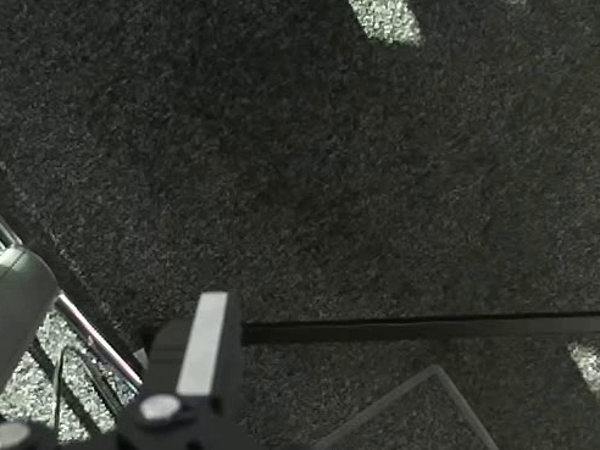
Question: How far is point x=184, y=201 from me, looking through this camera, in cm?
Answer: about 126 centimetres

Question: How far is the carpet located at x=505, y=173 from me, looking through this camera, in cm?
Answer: about 132 centimetres

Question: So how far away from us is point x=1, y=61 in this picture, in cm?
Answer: about 119 centimetres

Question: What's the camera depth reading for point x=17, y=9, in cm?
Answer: about 118 centimetres

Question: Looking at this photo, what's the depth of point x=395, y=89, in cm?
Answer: about 127 centimetres

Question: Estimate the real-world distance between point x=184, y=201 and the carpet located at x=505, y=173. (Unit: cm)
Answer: about 51 centimetres

